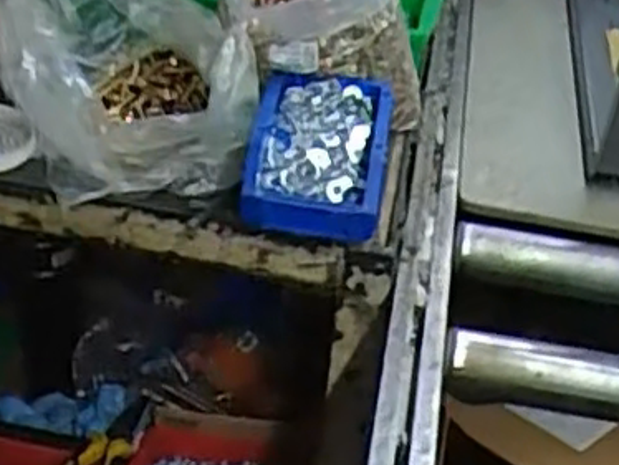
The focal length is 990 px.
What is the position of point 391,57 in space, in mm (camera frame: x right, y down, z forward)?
(68, -145, 823)

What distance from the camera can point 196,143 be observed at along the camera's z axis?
73.9cm

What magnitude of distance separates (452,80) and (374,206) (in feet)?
1.14

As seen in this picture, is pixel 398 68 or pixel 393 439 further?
pixel 398 68

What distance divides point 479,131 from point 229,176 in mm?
307

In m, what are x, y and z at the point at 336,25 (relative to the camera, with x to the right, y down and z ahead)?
(0.021, -0.158, 0.766)

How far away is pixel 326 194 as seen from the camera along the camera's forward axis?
0.73m

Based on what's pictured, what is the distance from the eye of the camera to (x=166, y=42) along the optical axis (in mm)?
828

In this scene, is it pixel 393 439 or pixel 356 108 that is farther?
pixel 356 108

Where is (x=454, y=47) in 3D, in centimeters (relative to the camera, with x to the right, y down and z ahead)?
(15.5, -19.8, 106.6)

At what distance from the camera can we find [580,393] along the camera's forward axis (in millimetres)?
706

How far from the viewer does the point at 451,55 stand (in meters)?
1.05

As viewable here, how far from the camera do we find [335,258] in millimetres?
740

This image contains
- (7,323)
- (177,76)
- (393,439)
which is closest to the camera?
(393,439)

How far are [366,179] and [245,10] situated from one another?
0.16m

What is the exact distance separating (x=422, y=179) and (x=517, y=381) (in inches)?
8.55

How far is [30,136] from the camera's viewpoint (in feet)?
2.57

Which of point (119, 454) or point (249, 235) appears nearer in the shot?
point (249, 235)

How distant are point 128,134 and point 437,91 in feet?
1.19

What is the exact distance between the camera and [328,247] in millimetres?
734

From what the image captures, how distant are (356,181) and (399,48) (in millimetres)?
154

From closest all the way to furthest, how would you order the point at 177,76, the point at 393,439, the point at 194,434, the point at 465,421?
the point at 393,439
the point at 177,76
the point at 465,421
the point at 194,434

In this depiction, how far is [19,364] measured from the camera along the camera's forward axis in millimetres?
1175
